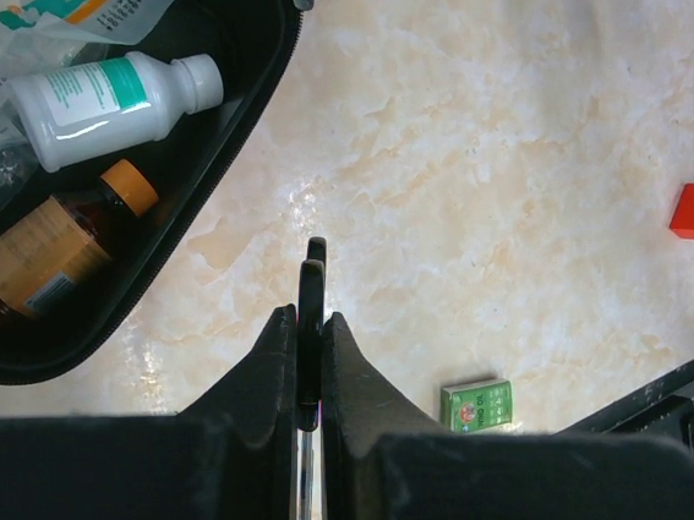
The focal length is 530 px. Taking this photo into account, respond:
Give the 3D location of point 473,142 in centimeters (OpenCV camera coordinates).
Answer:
(9.6, -9.1, 41.5)

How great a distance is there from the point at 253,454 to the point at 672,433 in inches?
25.59

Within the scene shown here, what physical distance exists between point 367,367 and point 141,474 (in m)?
0.073

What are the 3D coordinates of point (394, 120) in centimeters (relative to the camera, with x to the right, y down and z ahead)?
(3.3, -10.0, 38.0)

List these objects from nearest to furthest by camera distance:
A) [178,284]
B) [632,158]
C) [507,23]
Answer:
1. [178,284]
2. [507,23]
3. [632,158]

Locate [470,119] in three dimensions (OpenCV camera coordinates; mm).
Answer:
(94, -108, 412)

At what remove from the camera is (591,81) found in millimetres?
471

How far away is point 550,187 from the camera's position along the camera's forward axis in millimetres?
459

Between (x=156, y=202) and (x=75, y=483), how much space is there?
252 millimetres

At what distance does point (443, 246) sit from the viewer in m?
0.411

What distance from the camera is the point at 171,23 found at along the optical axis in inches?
11.31

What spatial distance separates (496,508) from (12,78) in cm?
27.4

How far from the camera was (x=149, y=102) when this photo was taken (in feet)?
0.840

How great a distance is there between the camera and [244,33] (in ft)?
0.903

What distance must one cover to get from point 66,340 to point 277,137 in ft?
0.591

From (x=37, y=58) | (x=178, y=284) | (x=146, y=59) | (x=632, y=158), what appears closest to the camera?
(x=37, y=58)

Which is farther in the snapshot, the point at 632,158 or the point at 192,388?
the point at 632,158

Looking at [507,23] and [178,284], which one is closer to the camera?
[178,284]

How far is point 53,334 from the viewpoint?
9.25 inches

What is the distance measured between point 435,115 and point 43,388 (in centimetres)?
31.7

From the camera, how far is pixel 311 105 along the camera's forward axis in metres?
0.349

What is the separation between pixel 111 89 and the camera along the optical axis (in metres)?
0.246
